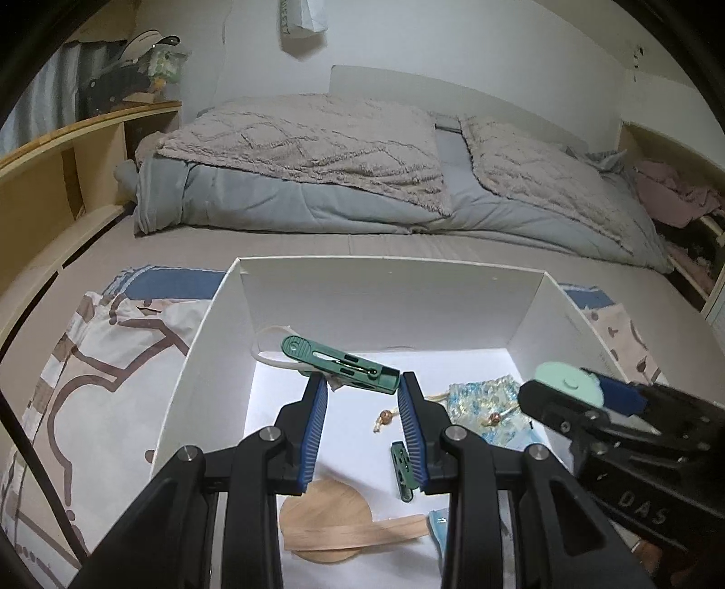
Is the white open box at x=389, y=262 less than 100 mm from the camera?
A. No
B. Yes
A. No
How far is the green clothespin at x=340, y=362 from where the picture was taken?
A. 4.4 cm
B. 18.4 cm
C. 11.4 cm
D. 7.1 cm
C. 11.4 cm
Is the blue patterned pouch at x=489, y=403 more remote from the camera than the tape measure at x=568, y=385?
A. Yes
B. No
A. Yes
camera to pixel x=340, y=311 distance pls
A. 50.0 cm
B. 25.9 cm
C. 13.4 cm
B. 25.9 cm
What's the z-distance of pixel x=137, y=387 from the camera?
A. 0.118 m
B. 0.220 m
B. 0.220 m
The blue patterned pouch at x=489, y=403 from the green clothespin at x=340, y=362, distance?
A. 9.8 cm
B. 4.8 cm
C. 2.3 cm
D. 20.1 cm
D. 20.1 cm
